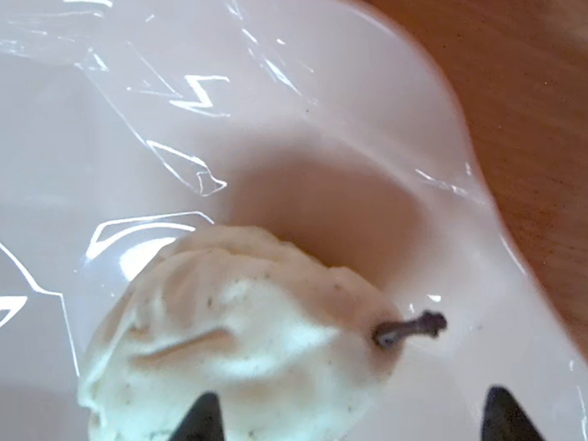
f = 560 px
How far into the scene is pixel (71, 300), counting from the camera (cm)? Round it.
21
How far is the pale pear at (231, 352) from where the picture was taken (cm)? Round it.
13
Give the depth of pixel (211, 167) relative to the camera. Report lengths in cm. Round it.
17
does pixel (173, 392) exceed 26 cm in distance from the camera
Answer yes or no.
no
Where along the depth axis is pixel (11, 15), counting from the camera (cm)? Round it.
13
Guess how far pixel (263, 80) is from the lens. Report lengths in cm. Round it.
13
